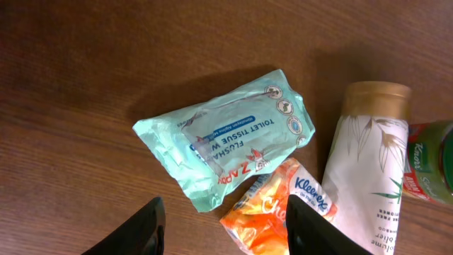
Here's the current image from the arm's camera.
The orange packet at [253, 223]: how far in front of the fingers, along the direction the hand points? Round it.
To be level with the orange packet at [253, 223], the gripper must still advance 5 centimeters.
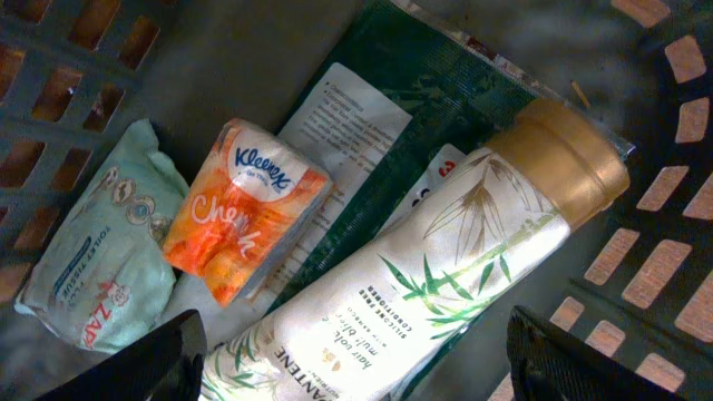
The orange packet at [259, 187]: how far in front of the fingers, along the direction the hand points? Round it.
To be level with the orange packet at [259, 187], the gripper must still advance 7 centimeters.
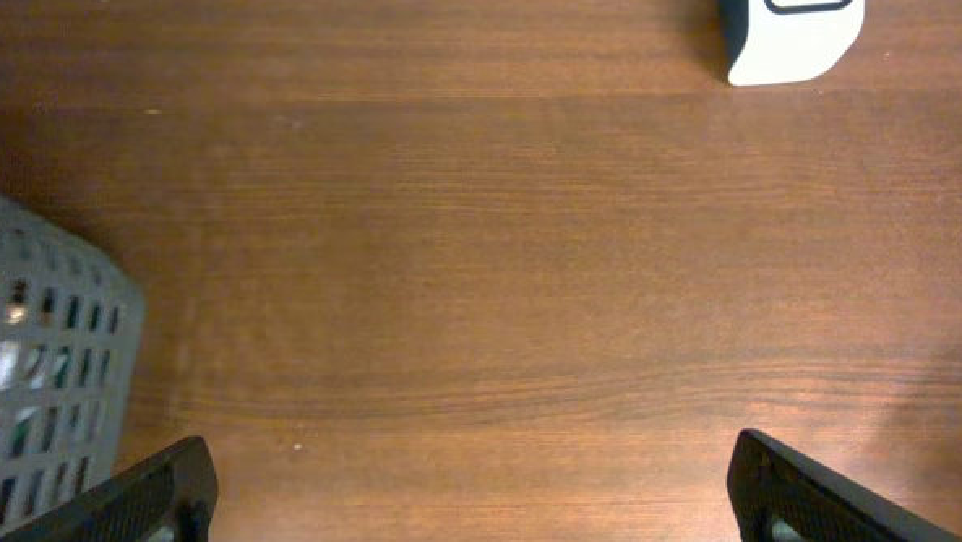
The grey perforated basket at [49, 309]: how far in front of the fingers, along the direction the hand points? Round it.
To be level with the grey perforated basket at [49, 309], the gripper must still advance 19 centimeters.
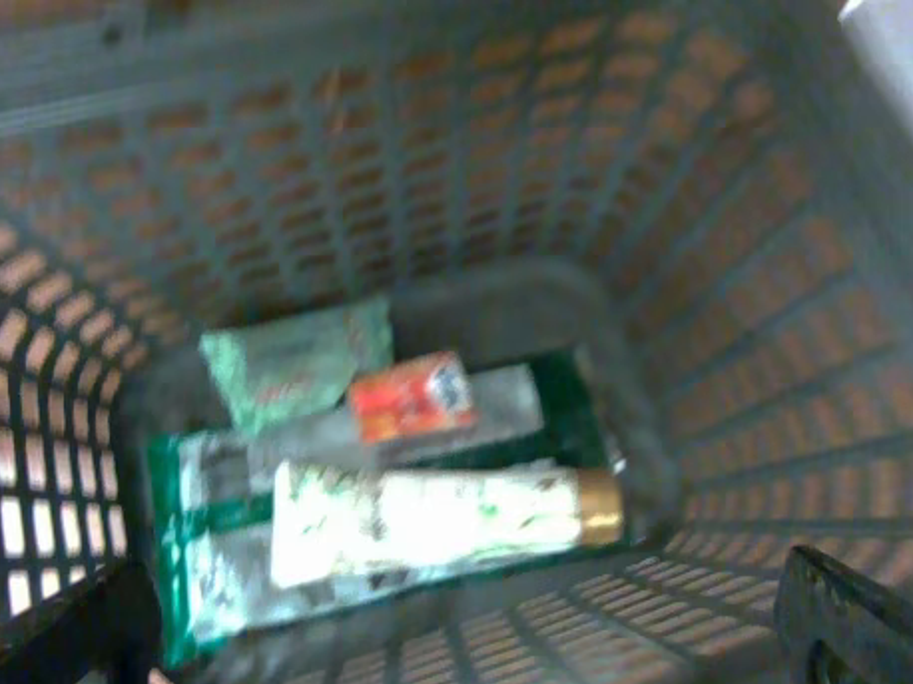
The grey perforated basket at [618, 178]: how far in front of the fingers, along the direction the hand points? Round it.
To be level with the grey perforated basket at [618, 178], the gripper must still advance 32 centimeters.
